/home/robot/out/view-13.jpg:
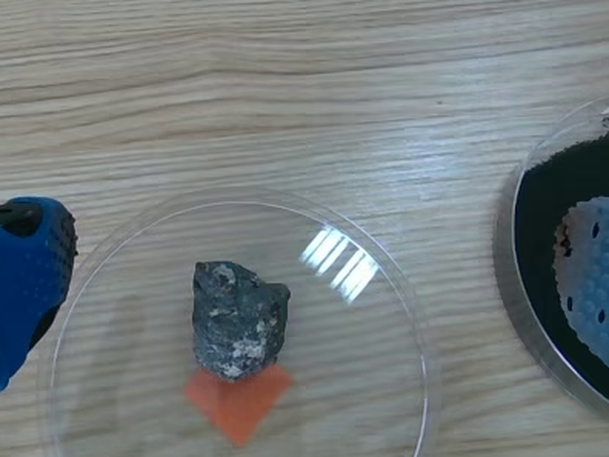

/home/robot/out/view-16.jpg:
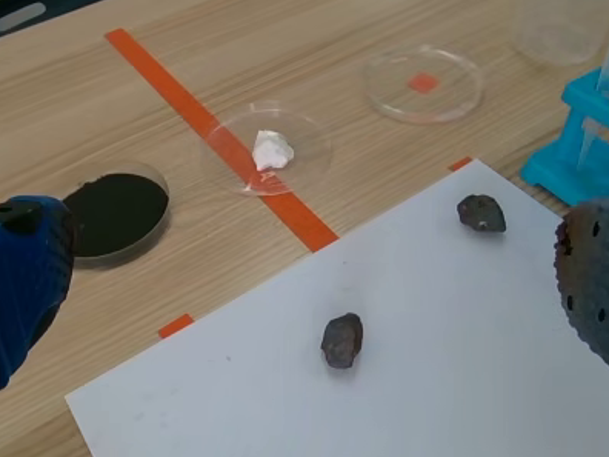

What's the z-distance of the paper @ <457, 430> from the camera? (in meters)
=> The paper @ <457, 430> sits about 0.293m away.
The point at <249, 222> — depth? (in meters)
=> About 0.387m from the camera.
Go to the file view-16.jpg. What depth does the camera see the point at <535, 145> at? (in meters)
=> Maybe 0.431m.
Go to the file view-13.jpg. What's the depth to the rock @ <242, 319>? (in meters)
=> Around 0.135m.
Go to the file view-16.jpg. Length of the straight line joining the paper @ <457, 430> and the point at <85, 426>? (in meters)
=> The distance is about 0.181m.
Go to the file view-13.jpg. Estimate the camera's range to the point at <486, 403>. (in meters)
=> About 0.157m from the camera.
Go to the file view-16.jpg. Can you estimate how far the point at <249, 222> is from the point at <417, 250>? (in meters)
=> I get 0.105m.
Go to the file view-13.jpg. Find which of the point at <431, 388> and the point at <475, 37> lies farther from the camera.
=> The point at <475, 37> lies farther out.
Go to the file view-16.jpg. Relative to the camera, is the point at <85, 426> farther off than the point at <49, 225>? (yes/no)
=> Yes
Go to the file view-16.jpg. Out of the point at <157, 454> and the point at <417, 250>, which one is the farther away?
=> It's the point at <417, 250>.
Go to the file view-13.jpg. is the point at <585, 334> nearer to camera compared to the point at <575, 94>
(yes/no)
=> Yes
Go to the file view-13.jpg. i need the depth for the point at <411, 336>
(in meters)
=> Depth: 0.161m.
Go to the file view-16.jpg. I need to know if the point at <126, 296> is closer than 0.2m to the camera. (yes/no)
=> No
